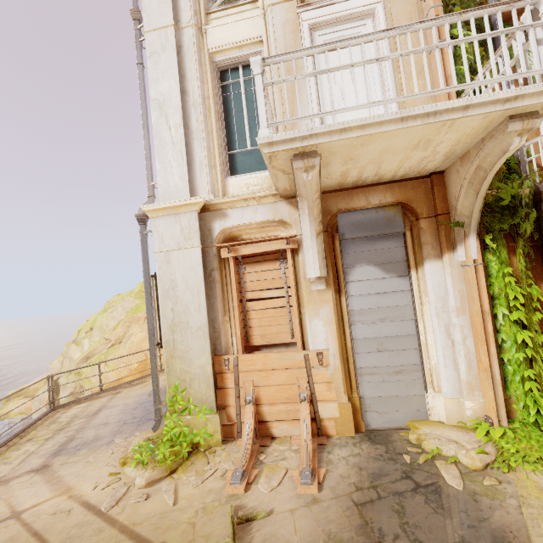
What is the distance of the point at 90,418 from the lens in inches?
277

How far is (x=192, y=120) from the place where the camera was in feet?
18.8

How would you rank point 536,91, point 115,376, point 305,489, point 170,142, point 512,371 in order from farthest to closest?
point 115,376, point 170,142, point 512,371, point 305,489, point 536,91

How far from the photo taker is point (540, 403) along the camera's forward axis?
4.23m

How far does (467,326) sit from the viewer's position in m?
4.67

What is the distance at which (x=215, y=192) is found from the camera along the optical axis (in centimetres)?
568

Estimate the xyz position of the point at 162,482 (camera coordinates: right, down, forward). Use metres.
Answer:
(-1.72, 3.32, 4.28)

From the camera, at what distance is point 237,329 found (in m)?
5.40

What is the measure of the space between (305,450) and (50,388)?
303 inches

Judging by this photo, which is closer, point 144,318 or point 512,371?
point 512,371

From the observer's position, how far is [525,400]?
4.57 meters

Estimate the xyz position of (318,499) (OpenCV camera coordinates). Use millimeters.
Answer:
(625, 3024, 3604)

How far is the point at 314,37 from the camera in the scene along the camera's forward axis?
546 cm

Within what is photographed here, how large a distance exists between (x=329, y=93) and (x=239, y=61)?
2.27 meters

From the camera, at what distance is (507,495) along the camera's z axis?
10.9ft

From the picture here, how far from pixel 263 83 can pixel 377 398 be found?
18.1ft

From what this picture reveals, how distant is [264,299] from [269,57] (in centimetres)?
400

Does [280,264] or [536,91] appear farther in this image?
[280,264]

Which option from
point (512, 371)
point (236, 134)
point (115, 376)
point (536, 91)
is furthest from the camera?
point (115, 376)

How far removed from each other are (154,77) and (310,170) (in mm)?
4604

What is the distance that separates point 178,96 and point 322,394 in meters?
6.64

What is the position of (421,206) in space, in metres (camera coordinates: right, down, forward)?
(2.74, -1.19, 4.98)
